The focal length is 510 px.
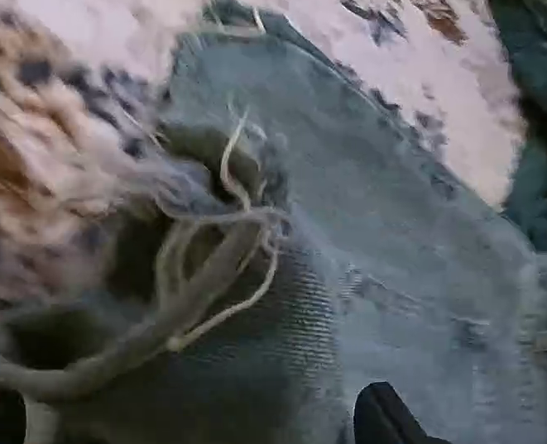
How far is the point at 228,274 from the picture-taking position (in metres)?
0.113

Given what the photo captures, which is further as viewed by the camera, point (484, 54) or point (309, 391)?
point (484, 54)

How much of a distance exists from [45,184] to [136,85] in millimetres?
71

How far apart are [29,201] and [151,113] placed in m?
0.074

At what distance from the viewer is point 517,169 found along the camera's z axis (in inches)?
17.64

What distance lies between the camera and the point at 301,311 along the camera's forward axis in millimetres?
120

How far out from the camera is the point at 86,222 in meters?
0.184

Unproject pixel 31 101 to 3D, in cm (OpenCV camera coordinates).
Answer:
(-9.8, -5.2, 18.8)

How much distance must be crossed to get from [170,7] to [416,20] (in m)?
0.294

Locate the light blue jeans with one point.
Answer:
(357, 268)

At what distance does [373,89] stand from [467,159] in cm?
11.5

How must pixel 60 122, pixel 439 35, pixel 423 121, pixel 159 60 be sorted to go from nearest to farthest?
pixel 60 122, pixel 159 60, pixel 423 121, pixel 439 35

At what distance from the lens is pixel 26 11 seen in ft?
0.663

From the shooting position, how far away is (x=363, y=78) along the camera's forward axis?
1.143 feet

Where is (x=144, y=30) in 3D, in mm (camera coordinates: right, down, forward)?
(-63, -100, 241)

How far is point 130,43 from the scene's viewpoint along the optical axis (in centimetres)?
23.3

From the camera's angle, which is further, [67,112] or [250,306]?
[67,112]

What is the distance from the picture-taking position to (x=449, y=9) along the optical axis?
0.536 metres
